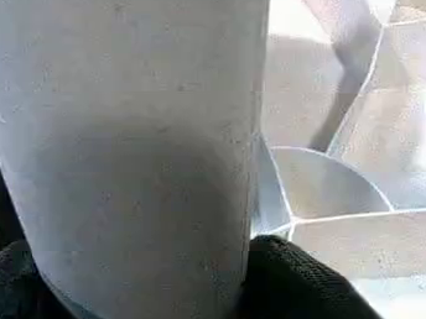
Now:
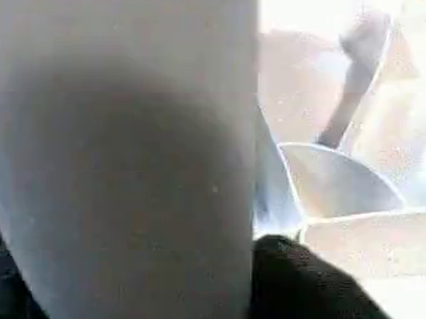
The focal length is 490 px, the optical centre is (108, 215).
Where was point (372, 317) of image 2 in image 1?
on the gripper
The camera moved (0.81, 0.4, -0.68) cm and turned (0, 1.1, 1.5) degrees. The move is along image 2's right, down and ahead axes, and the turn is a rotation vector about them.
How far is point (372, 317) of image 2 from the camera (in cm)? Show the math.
In image 1: it moves with the camera, so can't triangulate
Estimated depth ≈ 7.3 cm
